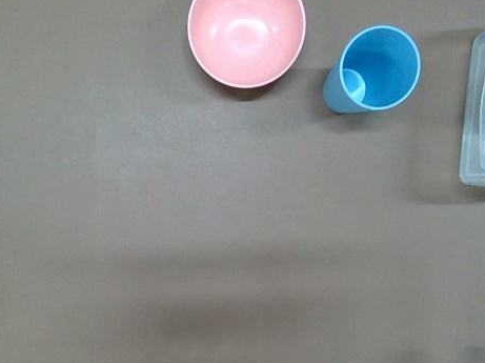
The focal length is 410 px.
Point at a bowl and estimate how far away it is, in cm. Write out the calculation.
Location: (245, 32)
Opposite edges: (188, 38), (303, 38)
Apparent size = 303 - 188 = 115 px
Physical size ≈ 13.4 cm
Distance = focal length * physical size / apparent size = 410 * 13.4 / 115 = 47.8 cm
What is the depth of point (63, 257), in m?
0.559
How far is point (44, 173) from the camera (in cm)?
54.3
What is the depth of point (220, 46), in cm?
50.5
